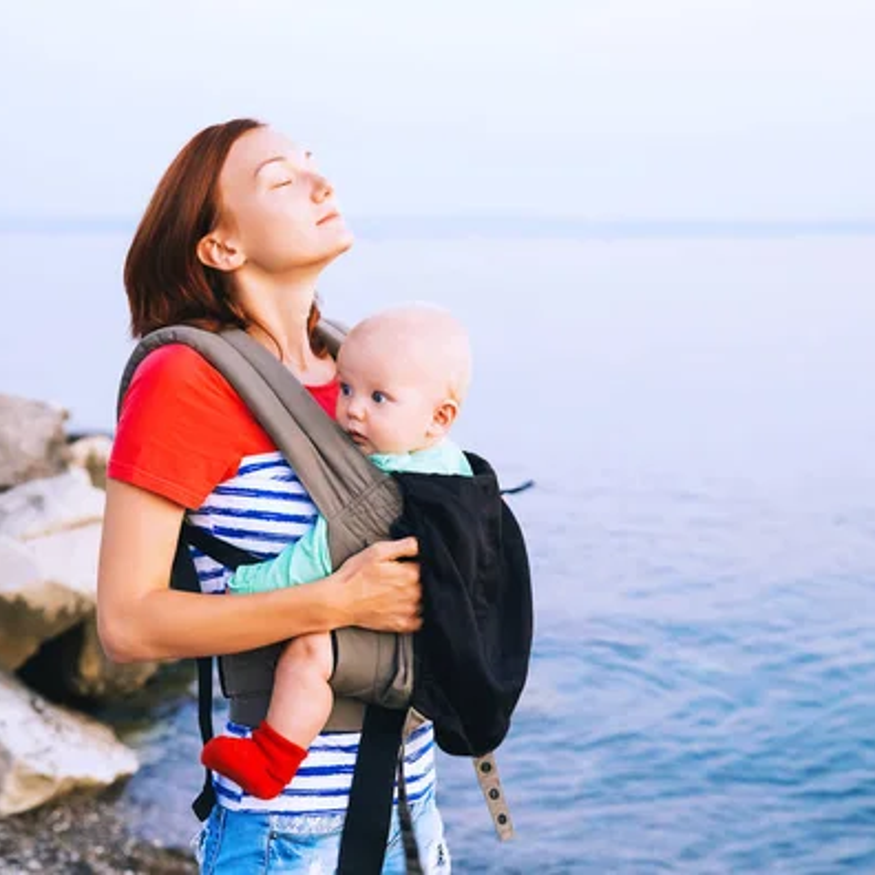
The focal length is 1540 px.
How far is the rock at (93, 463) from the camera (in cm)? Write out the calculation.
Edge pixels: (98, 434), (98, 487)
Actual size ≈ 32.9 cm
Size in the image = 487 - 434 = 53 px
Distance = focal length * actual size / size in the image = 1540 * 32.9 / 53 = 956.0 cm
